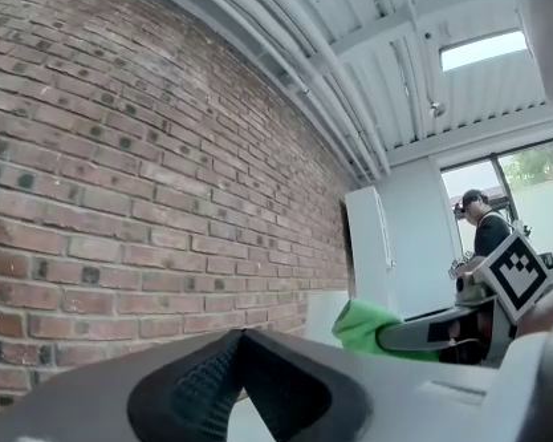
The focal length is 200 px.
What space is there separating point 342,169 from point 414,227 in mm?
1359

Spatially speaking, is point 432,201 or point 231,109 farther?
point 432,201

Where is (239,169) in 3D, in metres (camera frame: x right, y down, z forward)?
(-0.150, -0.215, 0.805)

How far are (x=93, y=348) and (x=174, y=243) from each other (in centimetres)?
33.0

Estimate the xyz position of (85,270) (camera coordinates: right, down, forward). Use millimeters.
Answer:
(-405, 102, 307)

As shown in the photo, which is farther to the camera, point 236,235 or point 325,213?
point 325,213

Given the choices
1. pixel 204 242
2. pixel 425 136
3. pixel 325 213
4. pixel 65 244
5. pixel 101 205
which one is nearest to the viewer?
pixel 65 244

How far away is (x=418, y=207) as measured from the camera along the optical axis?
2.645 meters

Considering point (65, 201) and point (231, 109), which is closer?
point (65, 201)

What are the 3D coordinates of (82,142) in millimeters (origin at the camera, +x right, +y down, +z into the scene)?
(-462, -203, 341)

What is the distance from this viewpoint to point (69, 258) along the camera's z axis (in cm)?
28.4

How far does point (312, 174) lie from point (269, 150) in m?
0.529

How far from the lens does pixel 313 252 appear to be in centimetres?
120.8

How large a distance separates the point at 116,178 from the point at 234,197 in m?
0.415

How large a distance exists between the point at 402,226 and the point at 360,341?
2.996 m

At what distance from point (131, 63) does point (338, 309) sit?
102.8 cm

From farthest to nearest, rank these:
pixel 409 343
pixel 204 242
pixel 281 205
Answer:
pixel 281 205 → pixel 204 242 → pixel 409 343

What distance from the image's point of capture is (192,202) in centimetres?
58.3

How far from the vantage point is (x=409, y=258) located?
99.70 inches

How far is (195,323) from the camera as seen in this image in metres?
0.495

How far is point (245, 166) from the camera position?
0.847 meters

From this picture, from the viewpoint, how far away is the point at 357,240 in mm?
1698

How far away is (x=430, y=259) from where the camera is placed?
2395 mm
